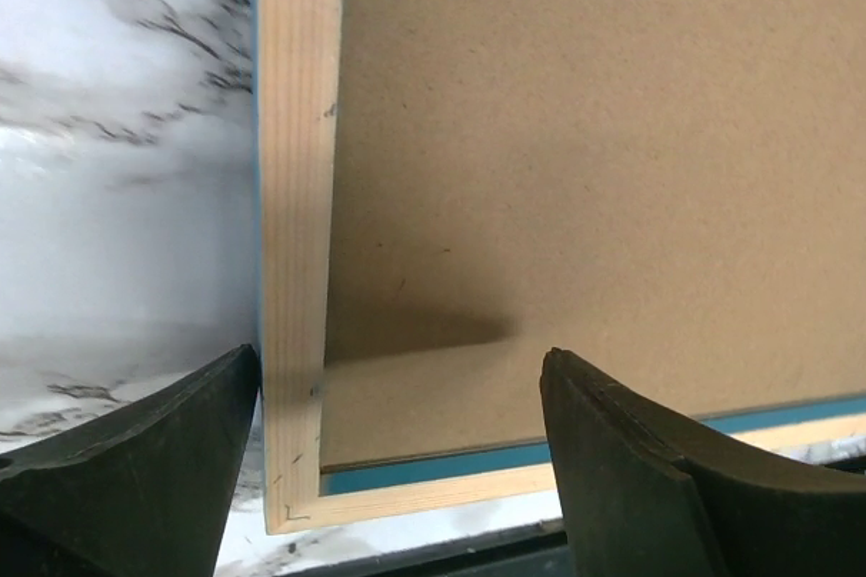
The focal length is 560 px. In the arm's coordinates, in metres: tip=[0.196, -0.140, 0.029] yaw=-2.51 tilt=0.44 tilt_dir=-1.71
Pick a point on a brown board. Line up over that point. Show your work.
Brown board: at (610, 150)
Where the gripper would land: (394, 343)
Gap right in the image: about 0.063 m
Gap up in the image: about 0.047 m
Image right, in the arm's axes = (cos(yaw), sin(yaw)) = (cos(-2.51), sin(-2.51)) = (-0.807, -0.590)
Image up, in the arm's axes = (-sin(yaw), cos(yaw)) = (0.590, -0.807)
Move = gap right * image right + gap up * image up = 0.063 * (-0.807, -0.590) + 0.047 * (0.590, -0.807) = (-0.023, -0.075) m
Goal = tip + move = (0.196, -0.140) + (-0.023, -0.075) = (0.173, -0.215) m
Distance to move = sqrt((-0.023)^2 + (-0.075)^2) = 0.078 m
Lined up before moving (within 0.02 m)? 0.078 >= 0.02, so no
